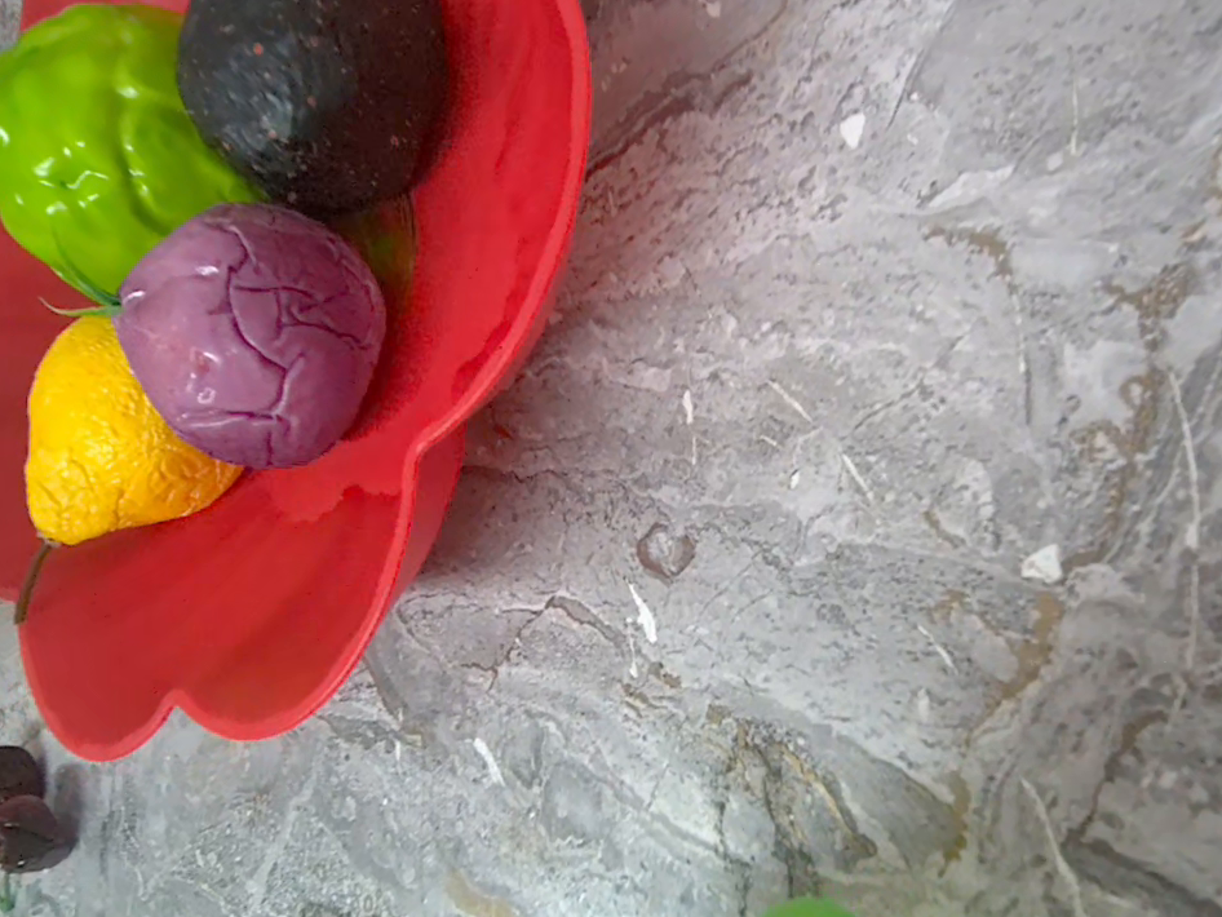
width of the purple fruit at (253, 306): 5.8cm
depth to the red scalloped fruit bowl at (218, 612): 23.5cm
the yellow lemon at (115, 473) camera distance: 22.7cm
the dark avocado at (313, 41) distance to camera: 18.6cm
